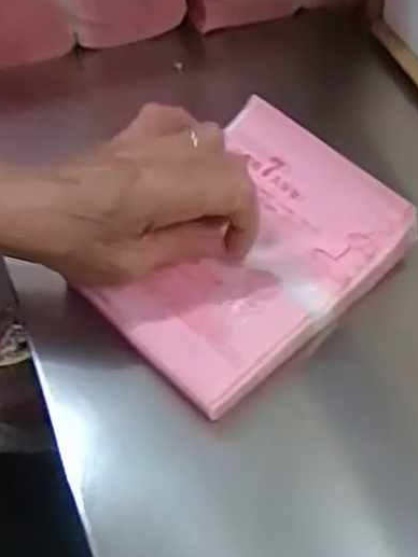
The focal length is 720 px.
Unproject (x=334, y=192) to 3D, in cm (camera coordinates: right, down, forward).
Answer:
(7.3, -4.9, 41.5)

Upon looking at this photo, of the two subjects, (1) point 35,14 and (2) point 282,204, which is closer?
(2) point 282,204

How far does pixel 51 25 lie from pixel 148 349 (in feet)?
0.800

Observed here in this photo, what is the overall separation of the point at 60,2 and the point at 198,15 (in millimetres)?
101

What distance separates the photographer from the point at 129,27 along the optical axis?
51.2cm

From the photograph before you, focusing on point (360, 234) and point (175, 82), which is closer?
point (360, 234)

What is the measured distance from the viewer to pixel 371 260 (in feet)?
1.305

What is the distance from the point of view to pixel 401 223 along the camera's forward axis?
0.395 m

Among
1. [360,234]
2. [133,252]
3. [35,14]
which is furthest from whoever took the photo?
[35,14]

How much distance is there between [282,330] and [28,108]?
9.23 inches

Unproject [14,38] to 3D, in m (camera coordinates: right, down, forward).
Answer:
(-0.122, -0.151, 0.483)

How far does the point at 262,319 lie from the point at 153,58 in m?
0.244

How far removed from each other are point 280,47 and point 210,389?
279 mm

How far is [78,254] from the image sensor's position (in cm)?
33.9

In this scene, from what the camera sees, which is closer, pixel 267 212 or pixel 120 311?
pixel 120 311

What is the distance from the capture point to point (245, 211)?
1.156ft

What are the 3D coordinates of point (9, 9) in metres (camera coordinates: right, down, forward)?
(-0.121, -0.163, 0.467)

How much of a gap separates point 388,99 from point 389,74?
1.6 centimetres

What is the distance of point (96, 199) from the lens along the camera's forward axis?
1.088 feet

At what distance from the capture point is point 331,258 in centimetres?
40.0

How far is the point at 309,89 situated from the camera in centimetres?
52.8

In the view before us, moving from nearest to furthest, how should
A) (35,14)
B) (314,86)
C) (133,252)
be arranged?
(133,252), (35,14), (314,86)

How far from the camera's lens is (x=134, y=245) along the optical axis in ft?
1.129
